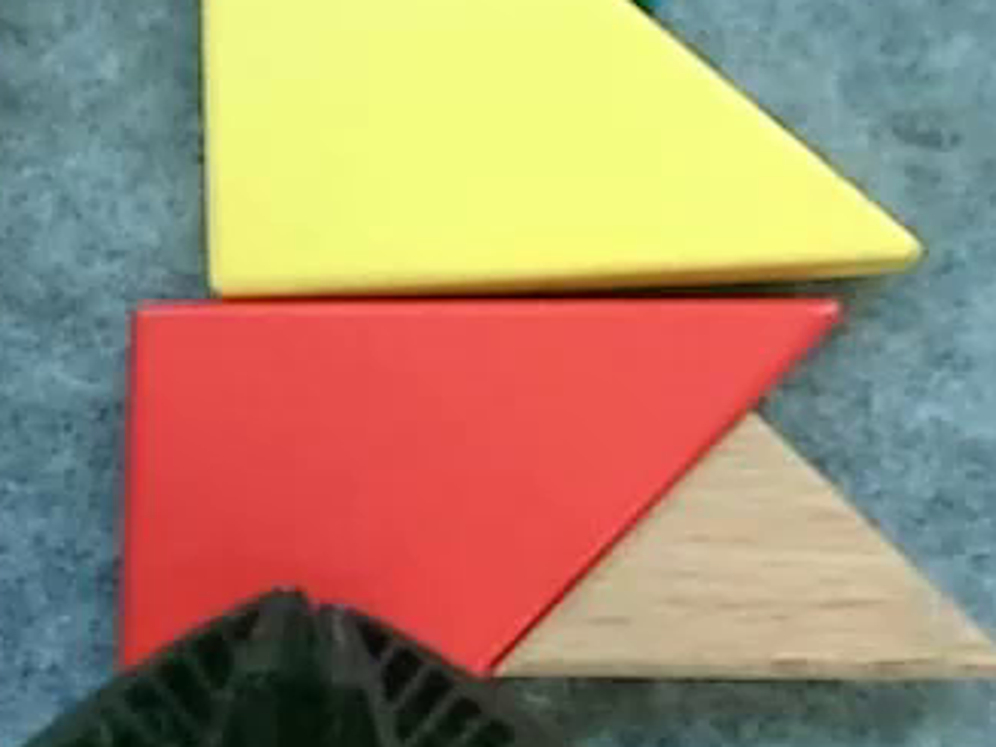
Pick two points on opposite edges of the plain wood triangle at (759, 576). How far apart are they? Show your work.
Actual span ≈ 2.5 cm
Edges: (759, 419), (759, 678)
Span in the image = 678 - 419 = 259 px
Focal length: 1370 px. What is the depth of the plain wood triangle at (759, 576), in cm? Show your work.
Distance = focal length × actual span / span in the image = 1370 × 2.5 / 259 = 13.2 cm
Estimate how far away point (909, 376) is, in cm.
13.7
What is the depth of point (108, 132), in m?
0.144
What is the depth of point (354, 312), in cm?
13.3
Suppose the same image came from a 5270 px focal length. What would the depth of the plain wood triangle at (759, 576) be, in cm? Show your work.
Distance = focal length × actual span / span in the image = 5270 × 2.5 / 259 = 50.9 cm
